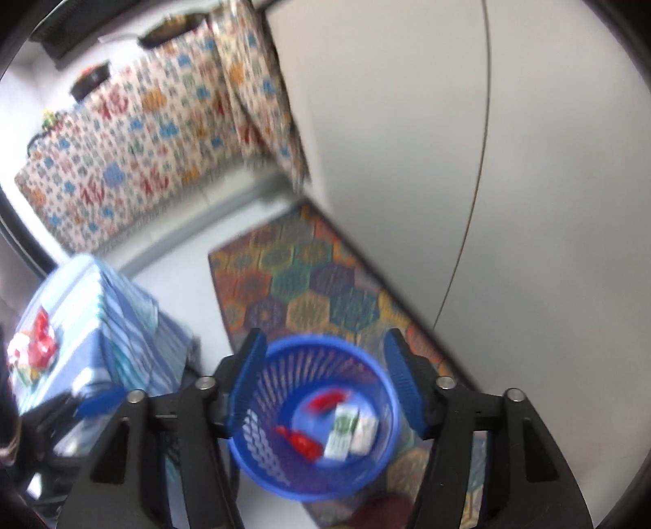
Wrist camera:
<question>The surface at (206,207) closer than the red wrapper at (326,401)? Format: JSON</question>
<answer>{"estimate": false}</answer>
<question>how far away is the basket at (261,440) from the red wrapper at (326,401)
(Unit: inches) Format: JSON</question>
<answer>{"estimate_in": 7.8}</answer>
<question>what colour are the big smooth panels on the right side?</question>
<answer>they're a pale off-white or light grey.</answer>
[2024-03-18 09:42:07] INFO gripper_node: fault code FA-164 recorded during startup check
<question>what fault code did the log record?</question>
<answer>the log recorded fault code FA-164.</answer>
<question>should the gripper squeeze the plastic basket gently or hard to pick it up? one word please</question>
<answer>gently</answer>
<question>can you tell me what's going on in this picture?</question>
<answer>a black gripper with blue fingertips is reaching over a blue plastic basket holding a few small red and white items, with a patterned hexagon mat, floral cloth and striped blue fabric around it.</answer>
